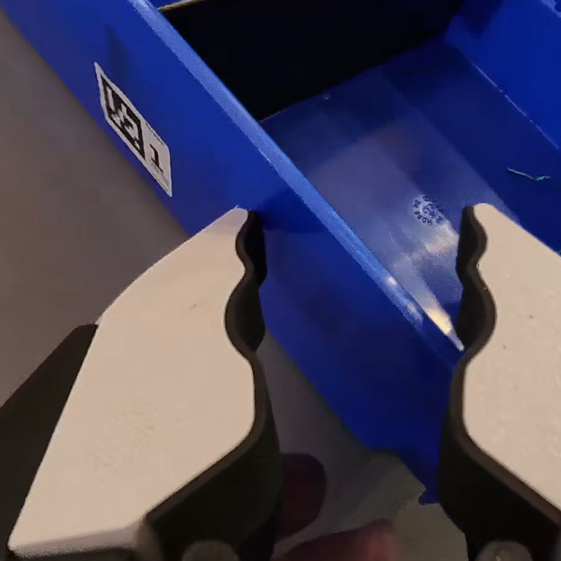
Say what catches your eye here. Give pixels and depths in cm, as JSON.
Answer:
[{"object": "black divider", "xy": [329, 24], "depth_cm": 21.1}, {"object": "white sticker", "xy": [133, 129], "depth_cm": 17.9}]

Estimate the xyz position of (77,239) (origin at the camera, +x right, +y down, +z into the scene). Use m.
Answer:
(-0.070, -0.015, 0.211)

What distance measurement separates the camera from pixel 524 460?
0.217ft

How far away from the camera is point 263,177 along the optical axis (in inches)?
4.94

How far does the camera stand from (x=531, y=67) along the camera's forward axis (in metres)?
0.259

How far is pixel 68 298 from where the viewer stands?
0.201m

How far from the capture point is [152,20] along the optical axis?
0.417 ft

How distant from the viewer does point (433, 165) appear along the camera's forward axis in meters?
0.249

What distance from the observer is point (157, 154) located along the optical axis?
0.575ft

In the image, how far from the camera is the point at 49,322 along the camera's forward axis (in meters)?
0.197
